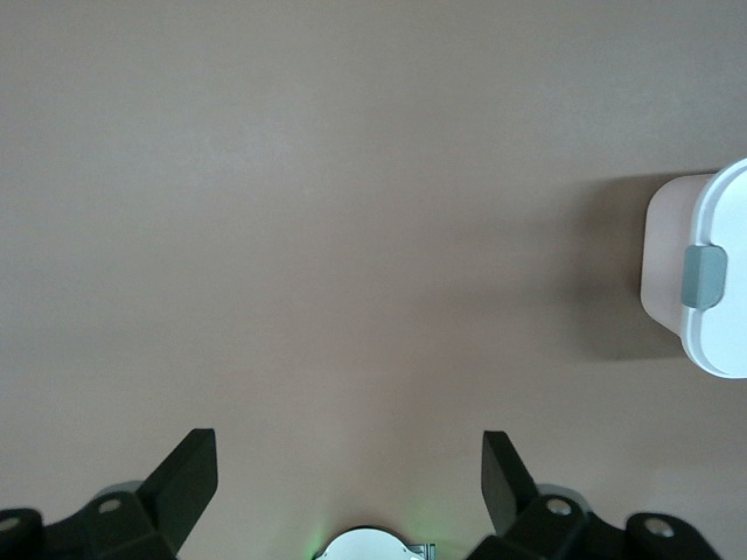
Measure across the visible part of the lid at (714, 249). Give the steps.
Real size ≈ 21.1 cm
Opposite edges: (714, 175), (714, 373)
Size in the image = 373 - 175 = 198 px
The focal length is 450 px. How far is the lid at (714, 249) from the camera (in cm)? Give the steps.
Depth = focal length * real size / size in the image = 450 * 21.1 / 198 = 48.0 cm
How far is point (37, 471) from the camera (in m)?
0.69
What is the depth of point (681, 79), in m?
0.56
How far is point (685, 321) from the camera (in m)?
0.48
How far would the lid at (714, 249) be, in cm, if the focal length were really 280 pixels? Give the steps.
Depth = focal length * real size / size in the image = 280 * 21.1 / 198 = 29.8 cm
